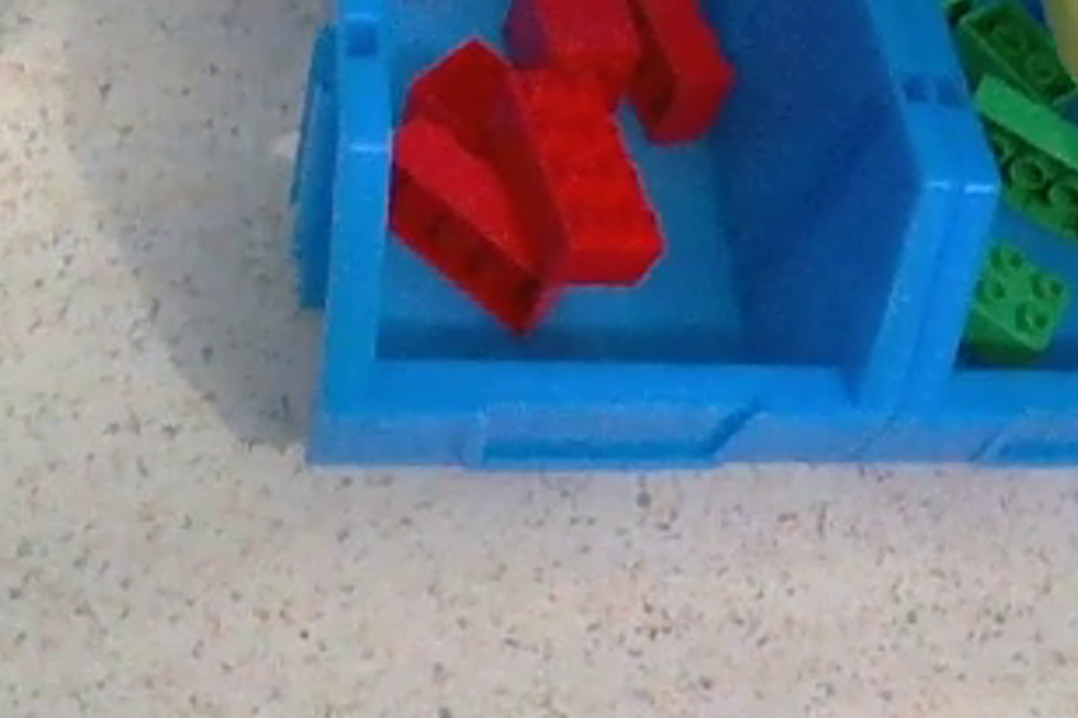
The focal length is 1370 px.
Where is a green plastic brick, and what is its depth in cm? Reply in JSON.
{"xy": [1065, 176], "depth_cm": 47.5}
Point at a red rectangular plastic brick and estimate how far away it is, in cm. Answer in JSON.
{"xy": [558, 141], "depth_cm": 38.8}
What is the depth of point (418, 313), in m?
0.40
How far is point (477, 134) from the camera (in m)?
0.41
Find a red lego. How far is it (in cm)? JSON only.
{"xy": [684, 78], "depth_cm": 43.9}
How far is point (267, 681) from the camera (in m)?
0.34
